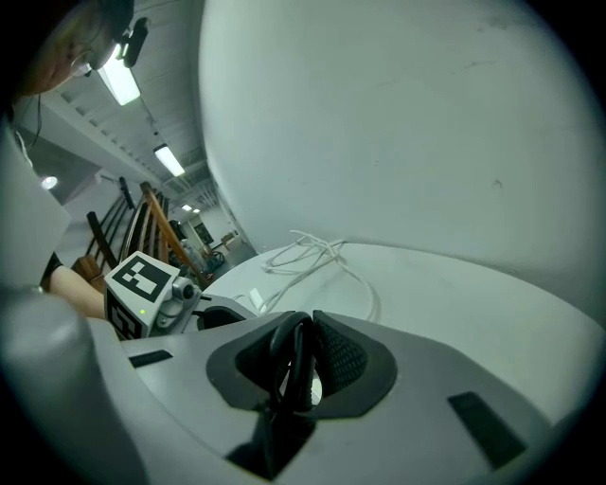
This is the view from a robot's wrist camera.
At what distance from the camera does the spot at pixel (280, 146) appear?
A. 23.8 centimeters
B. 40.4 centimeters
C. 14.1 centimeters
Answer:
B
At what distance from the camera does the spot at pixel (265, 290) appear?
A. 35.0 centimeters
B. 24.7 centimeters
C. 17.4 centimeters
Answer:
A
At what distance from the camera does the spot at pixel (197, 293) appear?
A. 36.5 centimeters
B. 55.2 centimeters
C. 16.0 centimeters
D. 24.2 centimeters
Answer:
C
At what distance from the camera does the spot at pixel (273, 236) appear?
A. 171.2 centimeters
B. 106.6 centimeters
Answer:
B
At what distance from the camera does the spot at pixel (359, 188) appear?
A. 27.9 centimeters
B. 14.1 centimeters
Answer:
A
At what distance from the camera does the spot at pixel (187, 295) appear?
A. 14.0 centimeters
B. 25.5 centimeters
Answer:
A
